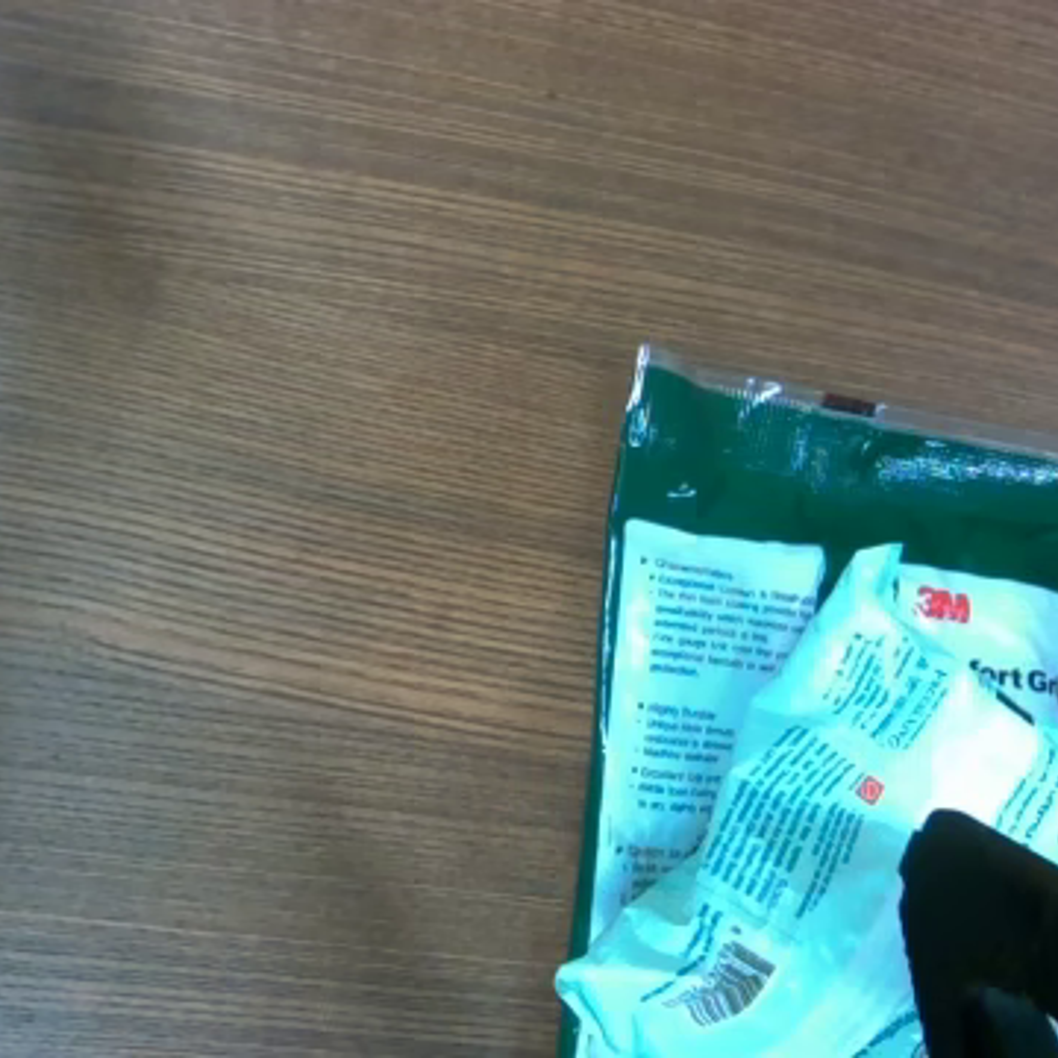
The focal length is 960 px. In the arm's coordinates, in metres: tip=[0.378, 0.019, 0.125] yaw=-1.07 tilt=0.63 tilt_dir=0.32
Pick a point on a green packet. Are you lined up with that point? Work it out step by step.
Green packet: at (783, 474)
Spot straight below the gripper: (337, 765)
Error right in the image ≈ 0.115 m
Error up in the image ≈ 0.074 m
Image right, in the arm's axes = (cos(yaw), sin(yaw)) = (cos(-1.07), sin(-1.07)) = (0.480, -0.877)
Image up, in the arm's axes = (-sin(yaw), cos(yaw)) = (0.877, 0.480)
Move = error right × image right + error up × image up = 0.115 × (0.480, -0.877) + 0.074 × (0.877, 0.480) = (0.120, -0.065) m
Goal = tip + move = (0.378, 0.019) + (0.120, -0.065) = (0.498, -0.046) m
Distance to move = √(0.120² + (-0.065)²) = 0.136 m
Lined up (within 0.02 m)? 0.136 ≥ 0.02, so no
